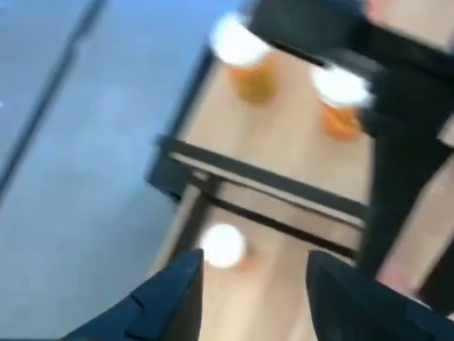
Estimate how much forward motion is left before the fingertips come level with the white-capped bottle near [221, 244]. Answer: 268 millimeters
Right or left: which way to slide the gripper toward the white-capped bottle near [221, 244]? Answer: left
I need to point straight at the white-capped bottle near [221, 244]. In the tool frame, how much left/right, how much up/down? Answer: 11 millimeters to the left, 122 millimeters down
